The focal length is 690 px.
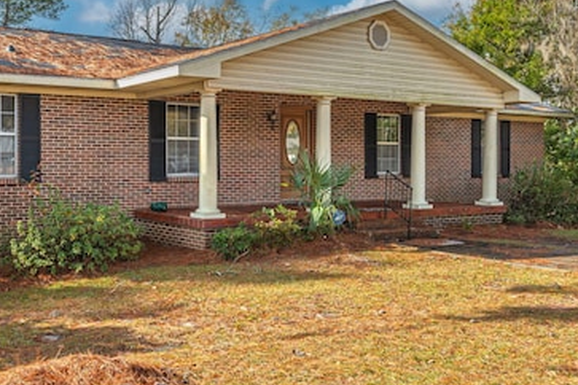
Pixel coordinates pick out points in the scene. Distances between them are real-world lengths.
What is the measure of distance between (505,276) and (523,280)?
35 cm

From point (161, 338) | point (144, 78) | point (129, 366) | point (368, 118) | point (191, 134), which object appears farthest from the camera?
point (368, 118)

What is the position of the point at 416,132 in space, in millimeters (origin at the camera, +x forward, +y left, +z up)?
(14748, -2615, 1252)

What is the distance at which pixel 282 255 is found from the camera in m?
11.3

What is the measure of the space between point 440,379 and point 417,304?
2703 mm

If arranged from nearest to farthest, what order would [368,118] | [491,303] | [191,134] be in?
[491,303] → [191,134] → [368,118]

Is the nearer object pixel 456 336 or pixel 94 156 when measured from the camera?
pixel 456 336

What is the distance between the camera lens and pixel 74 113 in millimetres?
11744

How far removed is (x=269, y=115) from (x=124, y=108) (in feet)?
11.3

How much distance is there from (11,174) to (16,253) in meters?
2.12

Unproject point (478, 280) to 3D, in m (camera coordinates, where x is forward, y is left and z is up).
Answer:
(9.58, -2.49, -1.17)

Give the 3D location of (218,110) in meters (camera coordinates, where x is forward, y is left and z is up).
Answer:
(13.84, 1.43, 1.67)

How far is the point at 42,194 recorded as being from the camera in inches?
443

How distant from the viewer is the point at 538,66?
28774 mm

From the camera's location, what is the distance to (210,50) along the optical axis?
38.4ft

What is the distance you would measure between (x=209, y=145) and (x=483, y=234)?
21.9 ft

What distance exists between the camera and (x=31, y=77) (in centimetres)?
1054

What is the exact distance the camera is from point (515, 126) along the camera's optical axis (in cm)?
2027

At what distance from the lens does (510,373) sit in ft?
18.3

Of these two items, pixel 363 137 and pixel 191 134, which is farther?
pixel 363 137

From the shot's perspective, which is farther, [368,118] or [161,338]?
[368,118]

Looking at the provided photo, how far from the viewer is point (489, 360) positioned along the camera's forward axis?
233 inches

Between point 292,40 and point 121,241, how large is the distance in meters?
4.58
